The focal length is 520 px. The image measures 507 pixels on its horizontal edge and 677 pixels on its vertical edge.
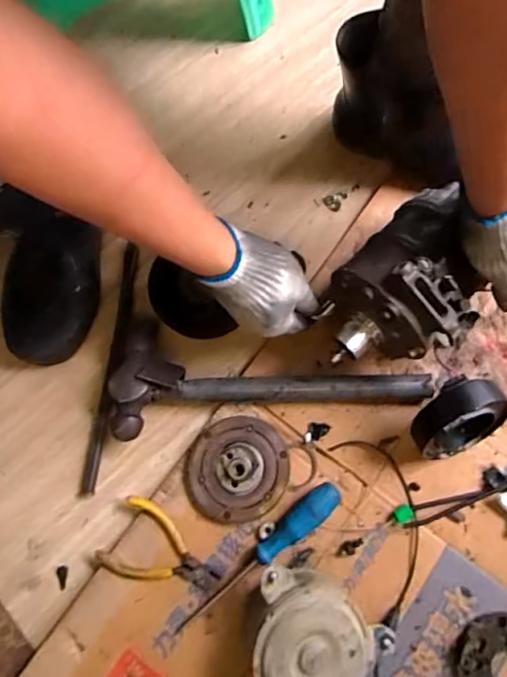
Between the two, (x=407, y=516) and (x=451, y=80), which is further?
(x=407, y=516)

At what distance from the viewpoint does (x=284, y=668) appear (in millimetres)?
460

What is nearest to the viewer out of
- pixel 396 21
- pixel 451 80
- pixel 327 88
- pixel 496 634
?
pixel 451 80

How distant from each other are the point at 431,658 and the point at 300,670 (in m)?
0.15

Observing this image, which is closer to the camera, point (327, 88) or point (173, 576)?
point (173, 576)

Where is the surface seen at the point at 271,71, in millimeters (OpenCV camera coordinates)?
(22, -339, 630)

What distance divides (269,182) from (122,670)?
0.52 meters

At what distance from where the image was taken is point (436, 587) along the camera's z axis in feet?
1.75

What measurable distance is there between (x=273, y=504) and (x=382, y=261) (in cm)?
26.6

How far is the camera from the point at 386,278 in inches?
17.43

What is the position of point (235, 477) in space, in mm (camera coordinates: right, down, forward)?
(-17, 135, 539)

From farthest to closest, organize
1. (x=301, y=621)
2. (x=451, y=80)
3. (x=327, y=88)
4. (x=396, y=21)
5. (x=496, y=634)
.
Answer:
(x=327, y=88), (x=496, y=634), (x=301, y=621), (x=396, y=21), (x=451, y=80)

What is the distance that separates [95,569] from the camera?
1.832 ft

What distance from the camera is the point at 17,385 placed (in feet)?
1.99

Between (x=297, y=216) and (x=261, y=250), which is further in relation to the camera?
(x=297, y=216)

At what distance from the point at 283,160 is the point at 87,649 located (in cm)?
54.5

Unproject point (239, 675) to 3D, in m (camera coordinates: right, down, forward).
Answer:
(-0.011, 0.313, 0.531)

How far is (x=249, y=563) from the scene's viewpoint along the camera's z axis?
544 mm

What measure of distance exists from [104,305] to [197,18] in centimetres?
41.1

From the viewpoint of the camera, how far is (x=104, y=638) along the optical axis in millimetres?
540

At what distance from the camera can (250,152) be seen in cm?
61.9

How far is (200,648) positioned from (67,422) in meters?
0.26

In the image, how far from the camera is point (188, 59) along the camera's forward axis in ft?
2.10
